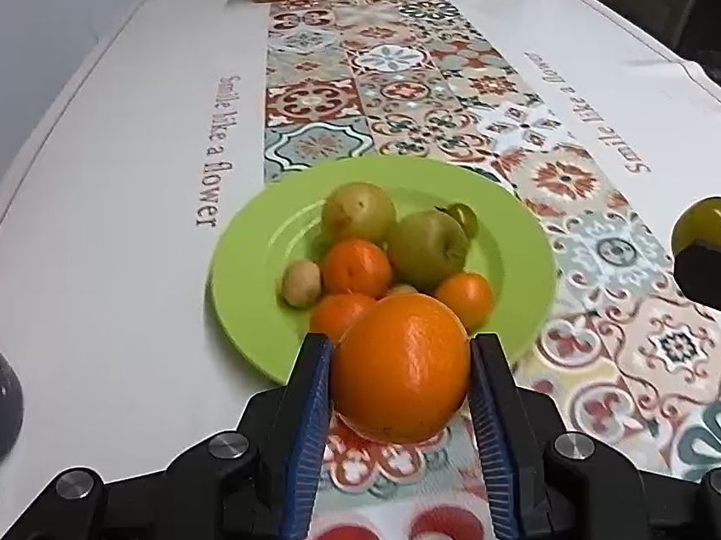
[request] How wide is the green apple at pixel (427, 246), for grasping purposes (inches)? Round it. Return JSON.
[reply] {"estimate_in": 2}
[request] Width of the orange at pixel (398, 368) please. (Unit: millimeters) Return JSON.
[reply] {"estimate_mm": 31}
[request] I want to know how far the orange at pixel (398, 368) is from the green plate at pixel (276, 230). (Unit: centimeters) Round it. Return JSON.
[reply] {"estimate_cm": 27}
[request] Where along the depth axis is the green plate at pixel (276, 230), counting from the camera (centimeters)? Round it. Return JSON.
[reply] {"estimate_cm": 36}
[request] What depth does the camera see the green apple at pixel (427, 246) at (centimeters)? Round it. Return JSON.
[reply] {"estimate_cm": 30}
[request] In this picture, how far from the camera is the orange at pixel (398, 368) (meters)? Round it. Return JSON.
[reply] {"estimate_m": 0.11}
